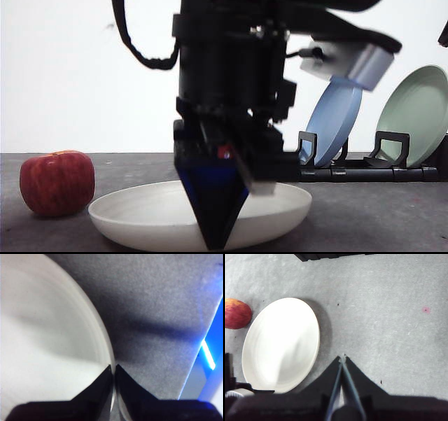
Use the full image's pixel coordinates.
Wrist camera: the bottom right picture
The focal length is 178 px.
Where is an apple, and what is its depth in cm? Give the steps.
Location: (231, 313)
Opposite edges: (229, 328), (238, 299)
Apparent span = √((238 - 229)² + (328 - 299)²) = 30 px
True span ≈ 7.0 cm
Depth = focal length · true span / apparent span = 178 · 7.0 / 30 = 41.5 cm
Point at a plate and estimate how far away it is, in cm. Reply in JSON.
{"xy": [282, 344], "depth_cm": 39.2}
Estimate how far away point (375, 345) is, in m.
0.304
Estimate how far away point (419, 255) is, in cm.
30.9
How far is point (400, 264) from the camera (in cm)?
31.9
